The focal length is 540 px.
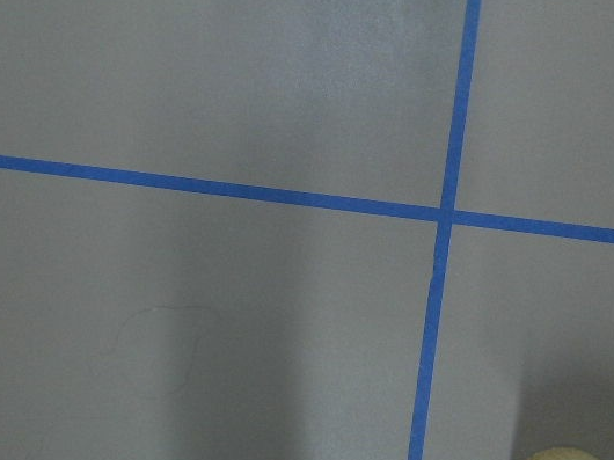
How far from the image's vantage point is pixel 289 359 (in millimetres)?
387

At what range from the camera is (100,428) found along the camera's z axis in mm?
390

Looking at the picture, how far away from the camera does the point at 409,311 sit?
38.5cm

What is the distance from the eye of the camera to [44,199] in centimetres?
40.1

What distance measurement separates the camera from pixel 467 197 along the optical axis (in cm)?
38.7

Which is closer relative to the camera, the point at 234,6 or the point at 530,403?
the point at 530,403

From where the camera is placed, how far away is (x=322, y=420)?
38.3 centimetres

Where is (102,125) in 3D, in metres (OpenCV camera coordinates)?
(-0.155, -0.079, 0.402)

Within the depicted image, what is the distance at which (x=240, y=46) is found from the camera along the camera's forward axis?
40.0 cm

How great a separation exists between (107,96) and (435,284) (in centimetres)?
28.1

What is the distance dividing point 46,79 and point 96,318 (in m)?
0.186

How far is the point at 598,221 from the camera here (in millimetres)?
382

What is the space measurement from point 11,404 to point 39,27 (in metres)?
0.290

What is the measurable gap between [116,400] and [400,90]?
1.014ft

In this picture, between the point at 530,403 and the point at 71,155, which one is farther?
the point at 71,155

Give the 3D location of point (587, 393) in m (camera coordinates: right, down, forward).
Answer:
(0.195, 0.114, 0.377)

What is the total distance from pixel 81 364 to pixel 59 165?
0.152 m

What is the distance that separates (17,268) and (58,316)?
0.049 m

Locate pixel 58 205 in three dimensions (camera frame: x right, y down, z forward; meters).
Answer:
(-0.189, -0.018, 0.400)

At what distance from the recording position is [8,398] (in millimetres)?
394
